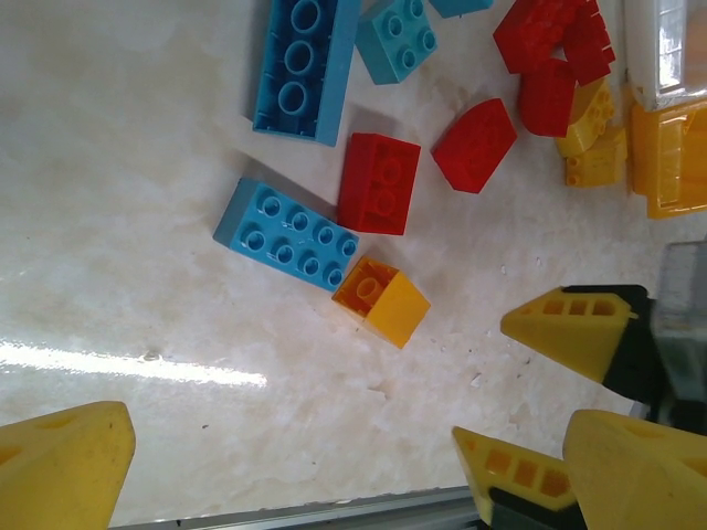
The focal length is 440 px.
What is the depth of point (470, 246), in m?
0.312
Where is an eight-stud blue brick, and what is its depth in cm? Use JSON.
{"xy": [263, 225], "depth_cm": 19.0}
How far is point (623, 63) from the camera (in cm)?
37.4
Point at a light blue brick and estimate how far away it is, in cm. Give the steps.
Pixel: (310, 38)
Edges: (264, 58), (348, 73)
Size in the image = √((348 - 264)² + (73 - 58)²) = 85 px
True size ≈ 3.5 cm
Depth = focal length × true size / size in the image = 440 × 3.5 / 85 = 18.1 cm
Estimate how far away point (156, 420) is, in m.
0.204
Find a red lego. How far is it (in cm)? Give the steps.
Pixel: (477, 142)
Edges: (449, 181), (503, 104)
Size in the image = √((503 - 449)² + (181 - 104)²) = 94 px
True size ≈ 5.4 cm
Depth = focal length × true size / size in the image = 440 × 5.4 / 94 = 25.3 cm
